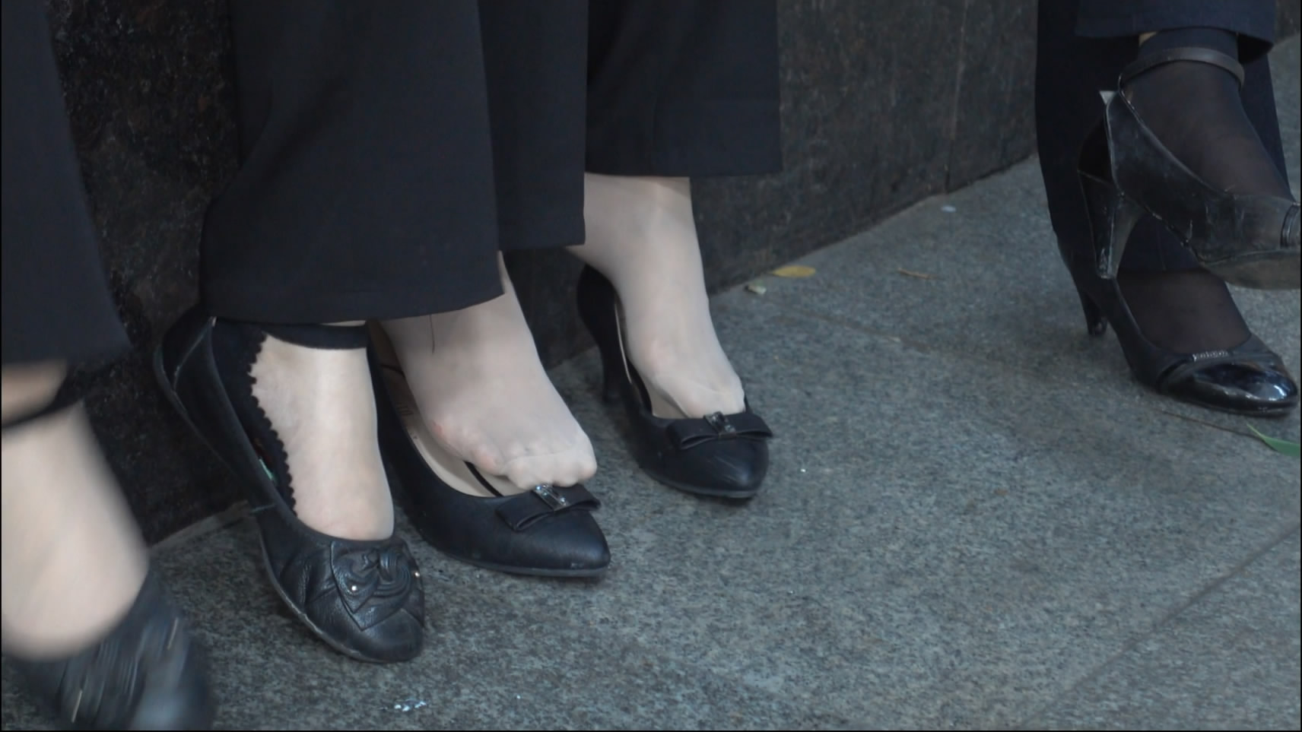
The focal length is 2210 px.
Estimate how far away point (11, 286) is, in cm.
99.4
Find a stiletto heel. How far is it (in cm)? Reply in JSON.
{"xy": [672, 439], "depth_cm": 135.3}
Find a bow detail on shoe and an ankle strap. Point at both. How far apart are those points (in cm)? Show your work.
Bow detail on shoe: pixel (544, 504), depth ≈ 125.6 cm
Ankle strap: pixel (1181, 56), depth ≈ 137.6 cm
Offset in the image plane ≈ 47.6 cm
Depth offset = 137.6 − 125.6 = 12.0 cm
Total distance = √(offset in the image plane² + depth offset²) = √(47.6² + 12.0²) = 49.1 cm
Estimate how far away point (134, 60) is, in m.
1.24
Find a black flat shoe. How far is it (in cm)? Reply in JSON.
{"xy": [254, 452], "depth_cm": 120.2}
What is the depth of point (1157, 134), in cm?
138.2
